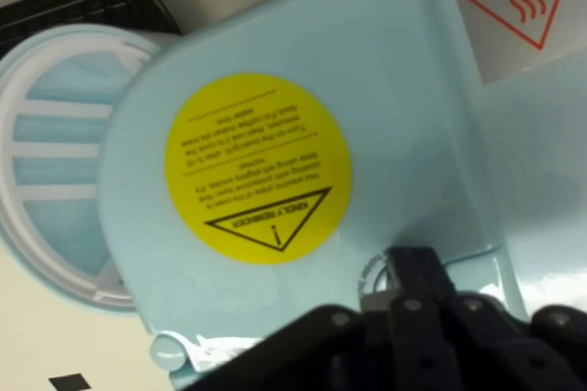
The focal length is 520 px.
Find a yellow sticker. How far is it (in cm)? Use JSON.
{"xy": [257, 165], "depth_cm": 17.3}
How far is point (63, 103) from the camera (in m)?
0.22
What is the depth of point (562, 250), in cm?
16.7
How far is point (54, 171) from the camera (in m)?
0.23
